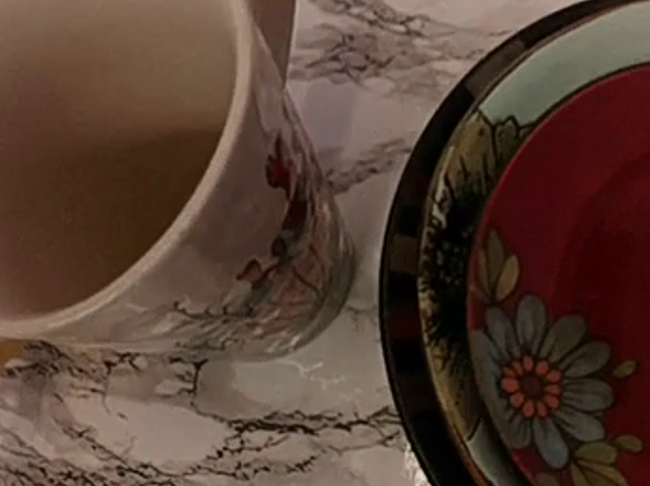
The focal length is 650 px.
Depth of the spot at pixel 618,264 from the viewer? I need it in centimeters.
About 17.9 centimeters.
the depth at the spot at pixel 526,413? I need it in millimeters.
About 169 millimeters.
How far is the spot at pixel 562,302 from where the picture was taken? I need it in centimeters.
About 18.0 centimeters.
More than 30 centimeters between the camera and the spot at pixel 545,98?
No.
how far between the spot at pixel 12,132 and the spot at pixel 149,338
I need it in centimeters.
About 7.3 centimeters.
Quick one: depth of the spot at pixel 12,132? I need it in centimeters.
About 16.2 centimeters.
